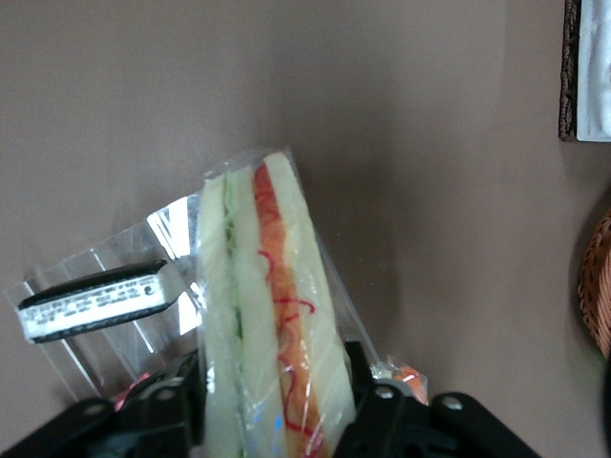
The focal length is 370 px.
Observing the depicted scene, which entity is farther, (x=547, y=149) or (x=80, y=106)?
(x=547, y=149)

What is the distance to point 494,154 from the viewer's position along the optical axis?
370 millimetres

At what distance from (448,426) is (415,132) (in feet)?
1.001

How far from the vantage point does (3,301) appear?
0.324m

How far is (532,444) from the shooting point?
1.381ft

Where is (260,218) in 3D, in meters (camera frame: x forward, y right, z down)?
(0.147, -0.020, -0.004)

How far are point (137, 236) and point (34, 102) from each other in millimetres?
139

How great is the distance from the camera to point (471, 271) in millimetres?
383

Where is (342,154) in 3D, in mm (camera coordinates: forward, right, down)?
(350, 31, -72)

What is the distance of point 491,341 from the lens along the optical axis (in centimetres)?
39.6

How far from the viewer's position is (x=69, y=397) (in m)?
0.341

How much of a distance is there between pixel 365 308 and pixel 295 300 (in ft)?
0.832

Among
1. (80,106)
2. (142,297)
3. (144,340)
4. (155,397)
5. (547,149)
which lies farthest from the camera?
(547,149)

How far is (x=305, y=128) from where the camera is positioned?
34.2cm

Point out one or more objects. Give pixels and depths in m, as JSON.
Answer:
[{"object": "sandwich", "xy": [272, 315], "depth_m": 0.129}]

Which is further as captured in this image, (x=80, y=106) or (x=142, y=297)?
(x=80, y=106)

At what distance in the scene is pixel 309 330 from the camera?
127mm

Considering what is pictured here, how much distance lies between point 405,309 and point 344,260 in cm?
8.4
